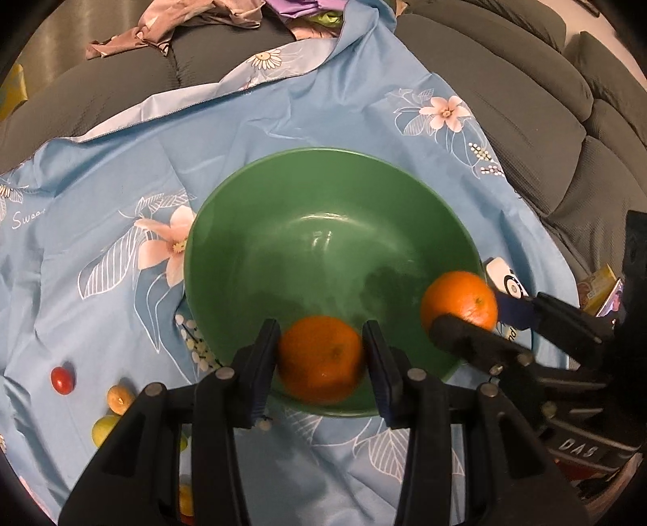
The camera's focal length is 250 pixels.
Is the surface at x=248, y=134 farther from the camera than the surface at x=354, y=76, or is it the other way around? Format: JSON
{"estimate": "surface at x=354, y=76"}
What's the z-distance of the surface at x=345, y=181 from the camera in m? Format: JSON
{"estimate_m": 0.222}
Find the depth of the surface at x=393, y=66. Use m. Format: JSON
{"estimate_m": 0.434}
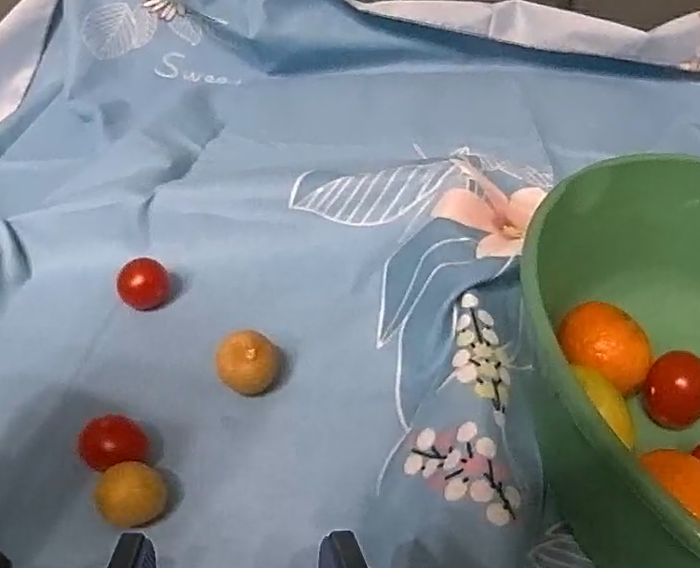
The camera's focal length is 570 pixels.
Is the surface at x=282, y=156 farther from the camera than the surface at x=330, y=16, or is it the other way around? Format: JSON
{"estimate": "surface at x=330, y=16"}
What's the z-distance of the surface at x=645, y=512 from the camera in m? Format: JSON
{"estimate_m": 0.121}
Find the depth of the surface at x=329, y=137. Use m. Format: JSON
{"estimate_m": 0.407}
